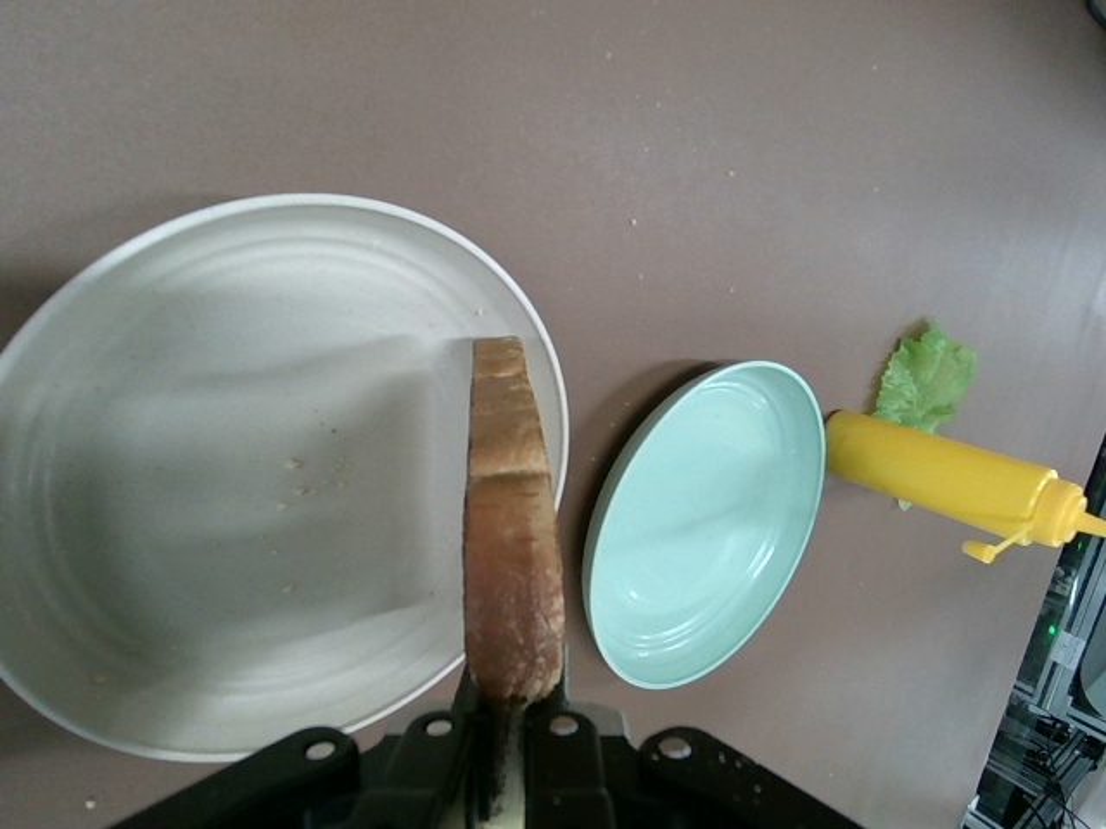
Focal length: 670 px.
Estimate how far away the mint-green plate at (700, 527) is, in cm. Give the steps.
Real span ~ 19.6 cm
Edges: (624, 677), (780, 365)
Span in the image = sqrt((780 - 624)**2 + (677 - 365)**2) = 349 px
Distance from the camera = focal length * real span / span in the image = 670 * 19.6 / 349 = 37.6 cm
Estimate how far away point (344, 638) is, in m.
0.26
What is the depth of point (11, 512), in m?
0.19
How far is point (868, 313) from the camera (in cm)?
47.9
